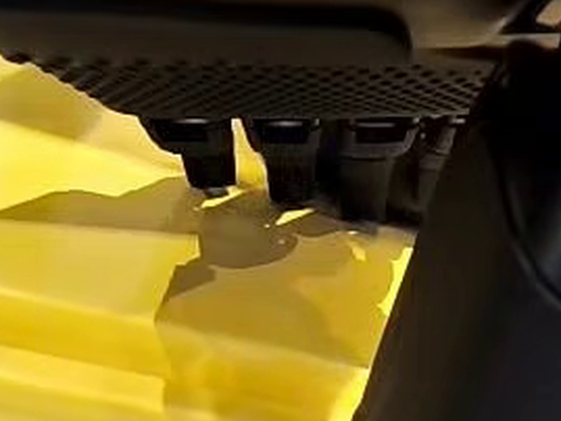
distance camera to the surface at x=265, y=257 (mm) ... 156
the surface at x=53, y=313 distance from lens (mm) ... 121
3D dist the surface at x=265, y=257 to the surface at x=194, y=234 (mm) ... 20
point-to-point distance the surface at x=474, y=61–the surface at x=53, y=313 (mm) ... 90
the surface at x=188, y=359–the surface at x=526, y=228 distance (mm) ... 88
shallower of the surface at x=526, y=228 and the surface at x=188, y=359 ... surface at x=526, y=228
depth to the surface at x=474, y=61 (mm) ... 66
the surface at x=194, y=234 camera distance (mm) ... 162
